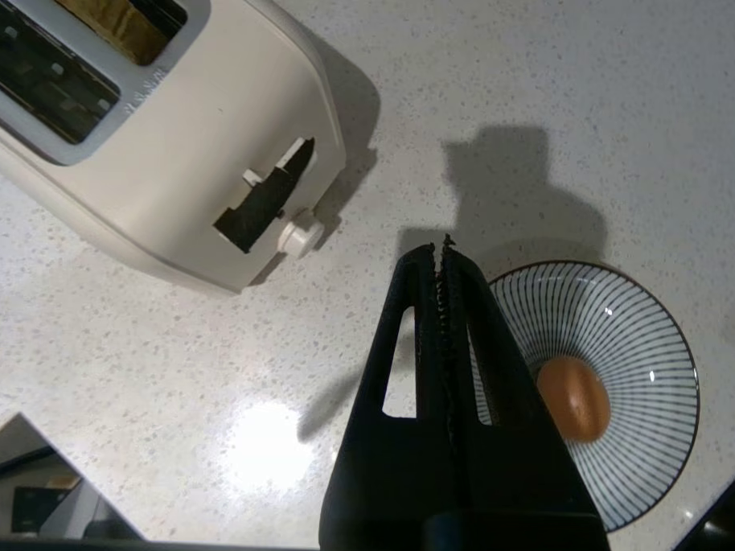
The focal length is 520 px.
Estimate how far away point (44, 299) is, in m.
0.342
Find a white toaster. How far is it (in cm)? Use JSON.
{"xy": [170, 143], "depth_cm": 19.2}
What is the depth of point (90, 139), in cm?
19.0
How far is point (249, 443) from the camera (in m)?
0.343
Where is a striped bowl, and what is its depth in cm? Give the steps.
Location: (581, 312)
Edges: (562, 261), (670, 486)
Size in the image = sqrt((670 - 562)^2 + (486 - 261)^2) = 250 px
Actual size: about 16.0 cm
Depth = focal length * actual size / size in the image = 520 * 16.0 / 250 = 33.3 cm
